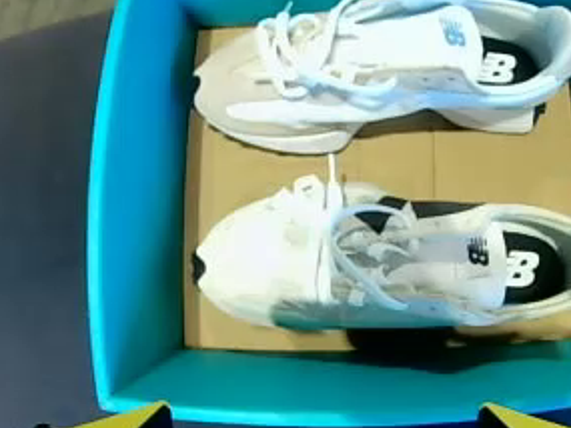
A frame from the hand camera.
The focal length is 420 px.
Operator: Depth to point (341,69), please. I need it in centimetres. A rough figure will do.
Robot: 25 cm
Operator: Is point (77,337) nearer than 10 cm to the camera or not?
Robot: No
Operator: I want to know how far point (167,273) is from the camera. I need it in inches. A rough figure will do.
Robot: 12 in
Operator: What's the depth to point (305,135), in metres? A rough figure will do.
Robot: 0.31 m
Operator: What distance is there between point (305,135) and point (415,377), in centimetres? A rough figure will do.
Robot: 19 cm
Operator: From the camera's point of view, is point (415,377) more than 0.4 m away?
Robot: No
